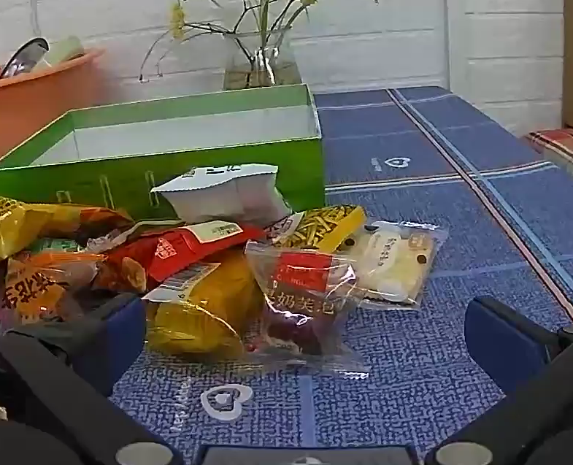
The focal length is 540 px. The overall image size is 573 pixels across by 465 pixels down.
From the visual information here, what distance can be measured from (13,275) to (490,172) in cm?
40.0

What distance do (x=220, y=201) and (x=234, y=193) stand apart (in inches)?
0.42

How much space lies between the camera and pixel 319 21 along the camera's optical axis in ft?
2.591

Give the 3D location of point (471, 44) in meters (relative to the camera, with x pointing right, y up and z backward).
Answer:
(0.298, 0.299, -0.800)

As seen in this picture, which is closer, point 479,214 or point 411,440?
point 411,440

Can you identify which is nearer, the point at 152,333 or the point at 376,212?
the point at 152,333

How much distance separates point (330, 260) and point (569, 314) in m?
0.141

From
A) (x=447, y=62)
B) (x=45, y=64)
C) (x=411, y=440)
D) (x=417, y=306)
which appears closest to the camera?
(x=411, y=440)

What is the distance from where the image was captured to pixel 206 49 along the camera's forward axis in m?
0.809

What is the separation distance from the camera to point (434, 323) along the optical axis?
29.2 cm

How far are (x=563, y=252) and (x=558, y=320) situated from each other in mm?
81

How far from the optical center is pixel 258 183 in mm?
334

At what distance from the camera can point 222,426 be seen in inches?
9.46

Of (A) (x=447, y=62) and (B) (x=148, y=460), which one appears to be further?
(A) (x=447, y=62)

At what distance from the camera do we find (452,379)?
249mm

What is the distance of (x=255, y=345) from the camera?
0.895 feet

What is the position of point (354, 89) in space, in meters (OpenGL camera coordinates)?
(0.108, 0.227, -0.839)

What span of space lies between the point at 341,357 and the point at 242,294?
0.200ft

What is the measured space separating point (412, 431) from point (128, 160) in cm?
27.9

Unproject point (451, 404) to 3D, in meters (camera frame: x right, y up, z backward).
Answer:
(0.075, -0.081, -0.235)

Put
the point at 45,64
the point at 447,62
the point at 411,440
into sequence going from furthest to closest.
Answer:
the point at 447,62 > the point at 45,64 > the point at 411,440

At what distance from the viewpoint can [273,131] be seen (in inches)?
23.18

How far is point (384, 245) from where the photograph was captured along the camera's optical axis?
0.346 metres
